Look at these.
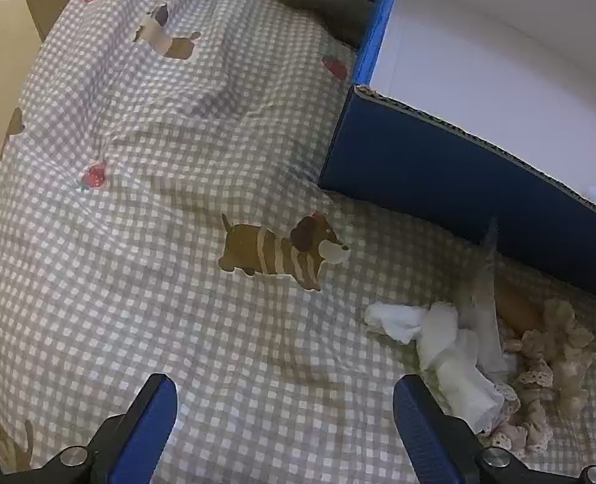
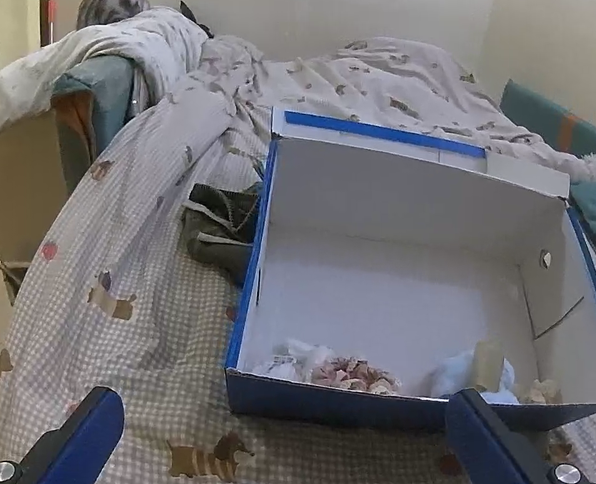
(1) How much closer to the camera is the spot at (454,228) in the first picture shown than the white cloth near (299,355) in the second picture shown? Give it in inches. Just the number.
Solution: 4.5
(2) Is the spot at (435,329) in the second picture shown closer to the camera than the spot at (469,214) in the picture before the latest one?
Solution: no
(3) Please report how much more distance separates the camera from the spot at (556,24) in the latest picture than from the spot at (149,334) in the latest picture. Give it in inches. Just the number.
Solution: 32.5
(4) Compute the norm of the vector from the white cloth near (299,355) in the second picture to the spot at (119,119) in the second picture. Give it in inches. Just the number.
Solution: 20.1
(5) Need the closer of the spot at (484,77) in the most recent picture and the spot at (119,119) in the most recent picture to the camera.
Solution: spot at (119,119) in the most recent picture
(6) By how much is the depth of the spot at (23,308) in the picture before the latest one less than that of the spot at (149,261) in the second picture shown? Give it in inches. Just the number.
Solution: 10.4
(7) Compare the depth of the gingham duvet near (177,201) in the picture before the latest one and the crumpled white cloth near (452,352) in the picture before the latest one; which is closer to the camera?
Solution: crumpled white cloth
